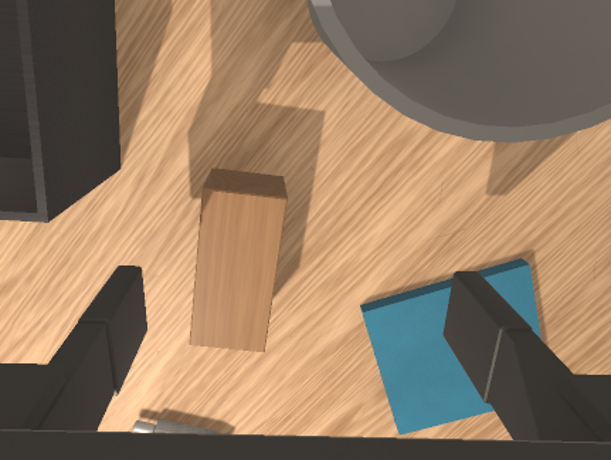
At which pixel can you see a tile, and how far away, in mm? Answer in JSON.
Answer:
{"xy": [424, 354], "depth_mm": 215}

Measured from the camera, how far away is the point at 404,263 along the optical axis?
0.666ft

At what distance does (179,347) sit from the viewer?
0.208 metres

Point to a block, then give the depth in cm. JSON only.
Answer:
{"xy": [237, 259], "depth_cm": 15.8}

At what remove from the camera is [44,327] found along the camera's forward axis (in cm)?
19.6

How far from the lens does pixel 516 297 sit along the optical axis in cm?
20.8

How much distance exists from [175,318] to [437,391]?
13.7cm

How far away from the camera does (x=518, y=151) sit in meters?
0.188

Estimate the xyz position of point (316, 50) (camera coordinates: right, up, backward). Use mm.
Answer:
(4, 72, -163)

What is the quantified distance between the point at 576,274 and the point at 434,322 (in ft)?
0.234

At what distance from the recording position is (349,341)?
21.6 centimetres

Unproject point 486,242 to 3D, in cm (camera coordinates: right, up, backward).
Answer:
(8.3, -0.5, -20.3)

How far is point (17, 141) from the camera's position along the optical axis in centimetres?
16.0

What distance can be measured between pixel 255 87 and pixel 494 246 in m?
0.131

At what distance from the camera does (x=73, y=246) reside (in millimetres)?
182
